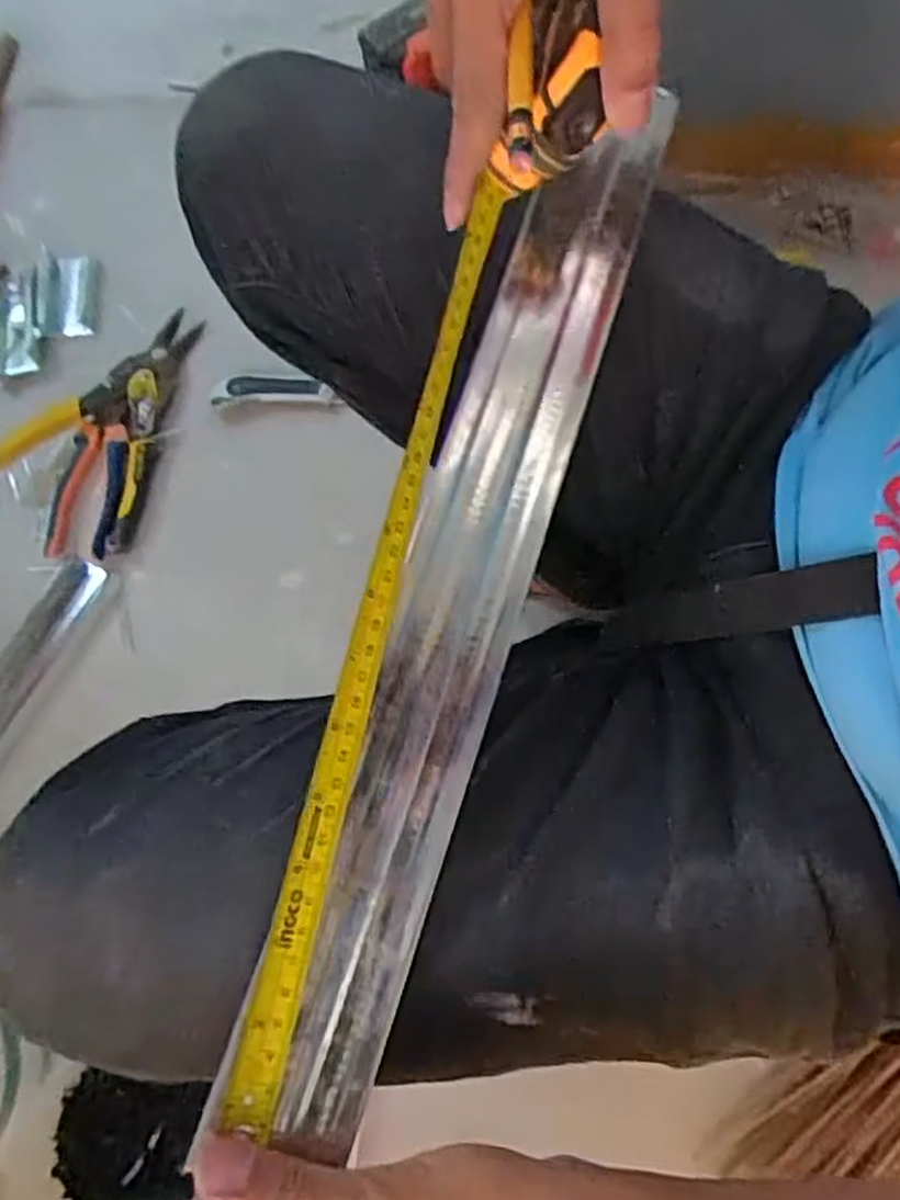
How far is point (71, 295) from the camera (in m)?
0.791
